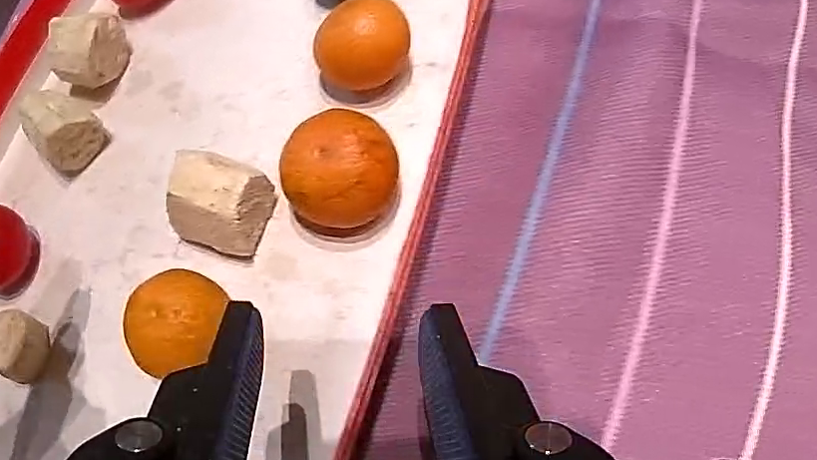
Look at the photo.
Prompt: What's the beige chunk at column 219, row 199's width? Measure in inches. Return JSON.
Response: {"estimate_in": 1.3}

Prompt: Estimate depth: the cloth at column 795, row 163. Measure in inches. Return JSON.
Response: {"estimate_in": 6.5}

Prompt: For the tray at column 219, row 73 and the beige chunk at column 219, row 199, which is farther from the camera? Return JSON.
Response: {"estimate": "tray"}

